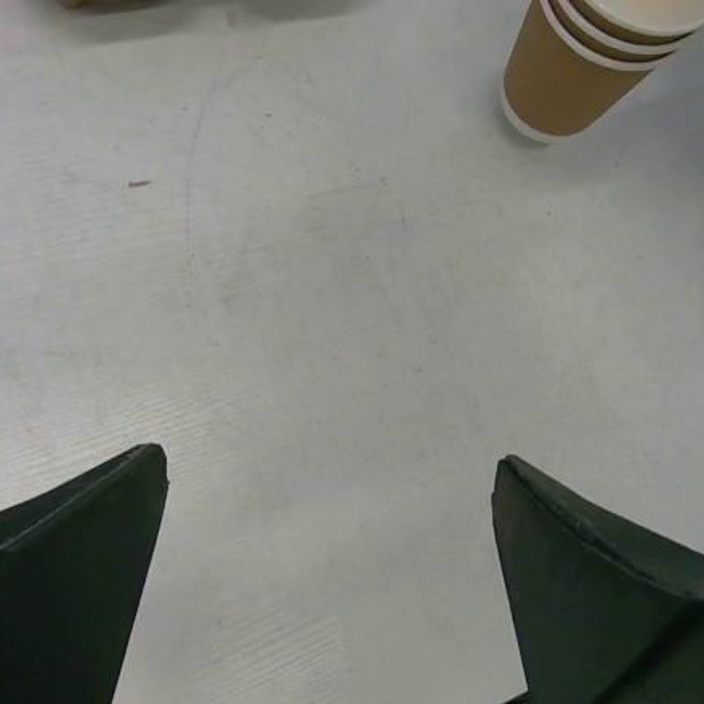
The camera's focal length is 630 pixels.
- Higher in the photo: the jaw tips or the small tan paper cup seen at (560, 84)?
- the small tan paper cup seen at (560, 84)
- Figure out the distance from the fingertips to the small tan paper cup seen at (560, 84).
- about 11.3 inches
